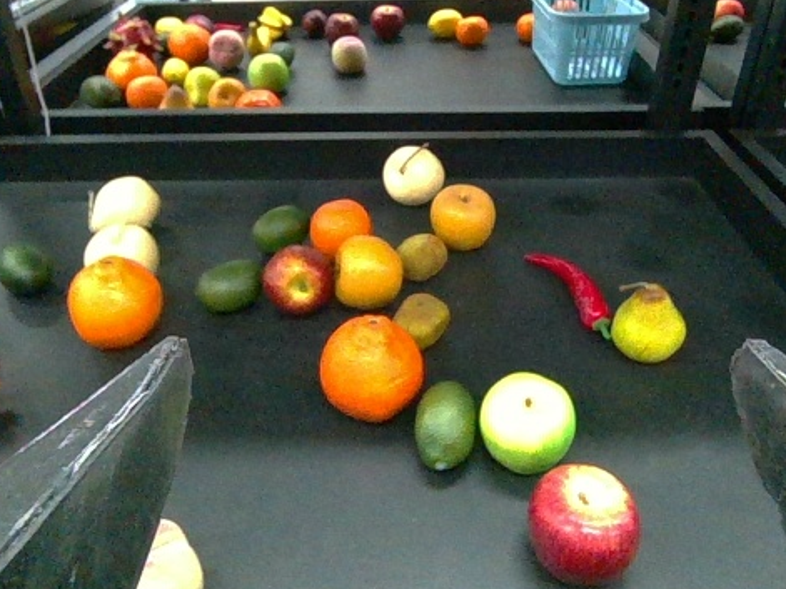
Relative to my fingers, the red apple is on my right.
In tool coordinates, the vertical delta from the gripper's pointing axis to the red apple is 35.9 cm down.
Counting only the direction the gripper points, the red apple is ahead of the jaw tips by 22.1 cm.
